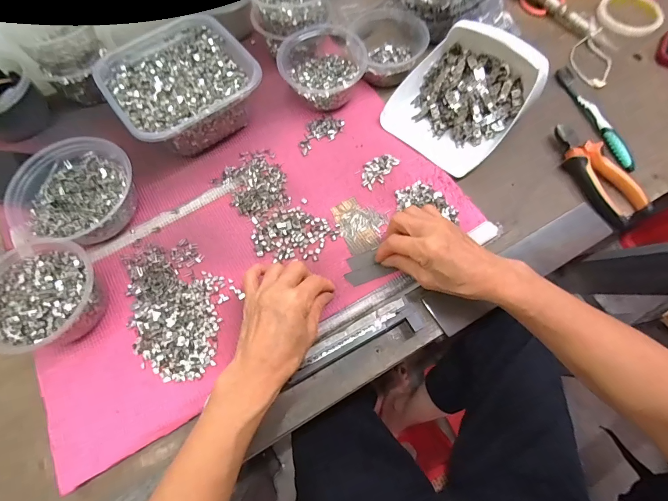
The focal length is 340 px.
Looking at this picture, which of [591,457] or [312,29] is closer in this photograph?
[312,29]

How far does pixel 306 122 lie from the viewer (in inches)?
19.07

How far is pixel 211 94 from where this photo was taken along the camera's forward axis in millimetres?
441

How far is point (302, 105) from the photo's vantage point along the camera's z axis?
495 millimetres

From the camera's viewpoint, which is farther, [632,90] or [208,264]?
[632,90]

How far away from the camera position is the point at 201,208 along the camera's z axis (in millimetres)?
438

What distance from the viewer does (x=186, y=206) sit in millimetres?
441

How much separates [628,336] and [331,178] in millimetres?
349

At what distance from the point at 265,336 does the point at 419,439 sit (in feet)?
2.087

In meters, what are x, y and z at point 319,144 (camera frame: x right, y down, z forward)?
(-0.020, -0.145, 0.469)

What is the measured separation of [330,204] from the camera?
0.435 metres

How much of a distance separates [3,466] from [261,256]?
1.065 feet

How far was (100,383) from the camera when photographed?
35.8 cm

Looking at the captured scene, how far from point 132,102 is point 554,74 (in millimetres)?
600

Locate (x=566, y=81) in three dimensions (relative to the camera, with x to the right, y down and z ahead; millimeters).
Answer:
(347, -252, 511)

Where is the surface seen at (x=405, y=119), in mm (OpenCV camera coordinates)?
(101, -185, 482)

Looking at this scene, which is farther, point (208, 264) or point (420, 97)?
point (420, 97)

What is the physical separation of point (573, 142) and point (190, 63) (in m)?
0.534

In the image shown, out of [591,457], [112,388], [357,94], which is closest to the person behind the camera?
[112,388]

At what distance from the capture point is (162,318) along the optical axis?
375 millimetres

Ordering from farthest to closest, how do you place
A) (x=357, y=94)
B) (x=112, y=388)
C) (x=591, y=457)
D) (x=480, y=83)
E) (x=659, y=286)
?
(x=591, y=457), (x=659, y=286), (x=357, y=94), (x=480, y=83), (x=112, y=388)

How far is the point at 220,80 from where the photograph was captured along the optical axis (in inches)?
18.13

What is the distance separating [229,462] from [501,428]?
41.0 cm
